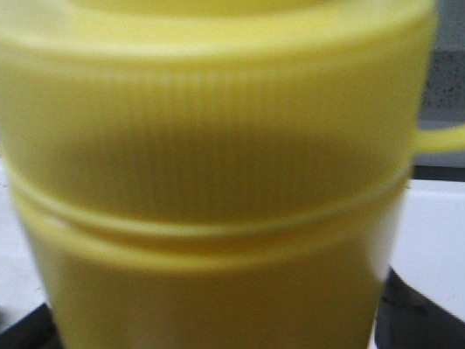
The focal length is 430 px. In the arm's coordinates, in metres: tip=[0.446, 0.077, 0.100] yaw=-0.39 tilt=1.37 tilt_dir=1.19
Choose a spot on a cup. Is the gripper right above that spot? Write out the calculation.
Cup: pixel (206, 157)
Going straight down, the gripper lands at: (233, 317)
Error right in the image ≈ -0.007 m
Error up in the image ≈ 0.030 m
Image right, in the arm's axes = (cos(yaw), sin(yaw)) = (cos(-0.39), sin(-0.39)) = (0.925, -0.380)
Image up, in the arm's axes = (-sin(yaw), cos(yaw)) = (0.380, 0.925)
Move = error right · image right + error up · image up = -0.007 · (0.925, -0.380) + 0.030 · (0.380, 0.925) = (0.005, 0.030) m
Target = tip + move = (0.446, 0.077) + (0.005, 0.030) = (0.451, 0.107) m
Distance to move = √(0.005² + 0.030²) = 0.030 m
Lined up (within 0.02 m)? 0.030 ≥ 0.02, so no
